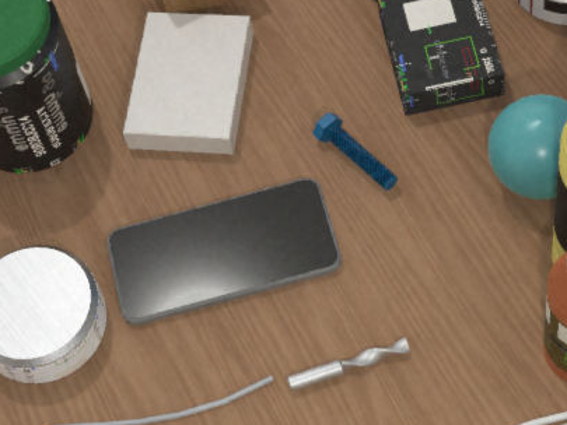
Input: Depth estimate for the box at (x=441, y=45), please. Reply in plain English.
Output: That's 107.0 centimeters.
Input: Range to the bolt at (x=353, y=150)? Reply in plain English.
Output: Depth: 105.5 centimeters.
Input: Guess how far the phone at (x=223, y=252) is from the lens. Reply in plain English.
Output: It's 103.7 centimeters away.
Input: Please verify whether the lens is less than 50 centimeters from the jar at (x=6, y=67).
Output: No
